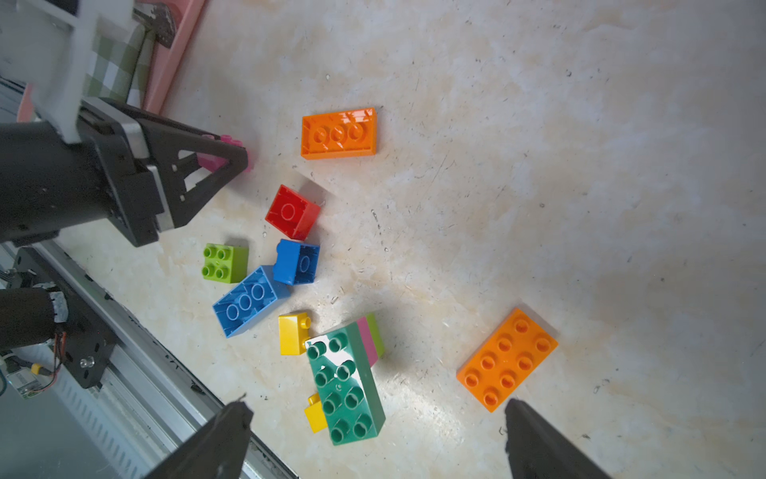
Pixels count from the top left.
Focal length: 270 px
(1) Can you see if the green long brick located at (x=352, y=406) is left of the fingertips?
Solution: yes
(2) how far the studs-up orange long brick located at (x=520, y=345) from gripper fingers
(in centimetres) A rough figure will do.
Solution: 13 cm
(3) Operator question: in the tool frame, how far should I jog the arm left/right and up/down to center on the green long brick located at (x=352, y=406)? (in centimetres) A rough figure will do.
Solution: 2 cm left; 6 cm down
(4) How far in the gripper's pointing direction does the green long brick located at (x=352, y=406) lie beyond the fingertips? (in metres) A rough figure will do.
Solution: 0.04 m
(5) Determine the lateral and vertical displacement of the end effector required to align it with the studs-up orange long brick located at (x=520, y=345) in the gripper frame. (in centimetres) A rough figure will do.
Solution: 9 cm right; 4 cm down
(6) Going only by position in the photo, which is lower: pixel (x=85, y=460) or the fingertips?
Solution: pixel (x=85, y=460)
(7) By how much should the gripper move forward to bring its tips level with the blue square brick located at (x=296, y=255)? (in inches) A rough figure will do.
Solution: 5 in
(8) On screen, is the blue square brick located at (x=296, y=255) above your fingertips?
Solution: yes
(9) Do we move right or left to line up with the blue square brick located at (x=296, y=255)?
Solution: left
